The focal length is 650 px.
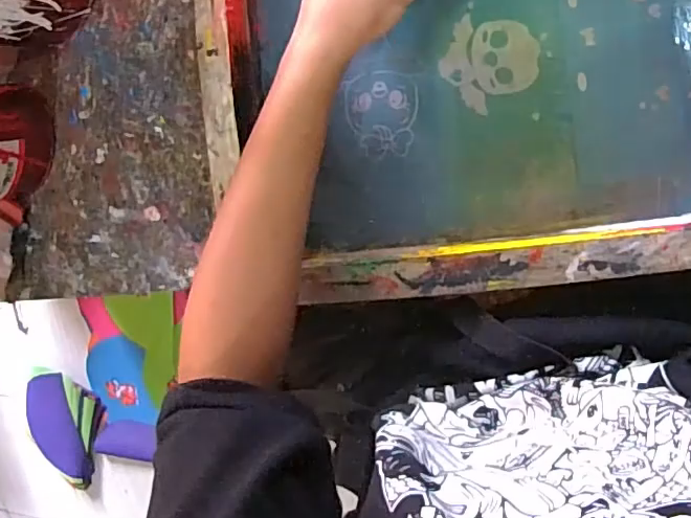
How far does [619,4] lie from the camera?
39.5 cm

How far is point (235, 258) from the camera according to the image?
0.39 meters

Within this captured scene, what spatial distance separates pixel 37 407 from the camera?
1.42 meters

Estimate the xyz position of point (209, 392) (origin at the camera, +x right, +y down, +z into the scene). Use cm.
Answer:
(-8.6, 8.1, 38.5)

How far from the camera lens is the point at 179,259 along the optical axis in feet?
1.80

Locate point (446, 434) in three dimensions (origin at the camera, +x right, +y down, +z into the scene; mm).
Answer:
(58, 106, 376)

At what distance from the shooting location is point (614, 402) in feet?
1.08

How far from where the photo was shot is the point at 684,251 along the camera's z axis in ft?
1.28

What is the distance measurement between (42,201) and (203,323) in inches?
11.82

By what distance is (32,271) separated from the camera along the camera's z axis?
23.89 inches

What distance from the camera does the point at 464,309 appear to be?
0.46 metres

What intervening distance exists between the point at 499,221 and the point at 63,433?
1.33m

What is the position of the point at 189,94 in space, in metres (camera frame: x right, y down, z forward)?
(-0.134, -0.132, 0.515)

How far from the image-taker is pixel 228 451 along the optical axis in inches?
13.33
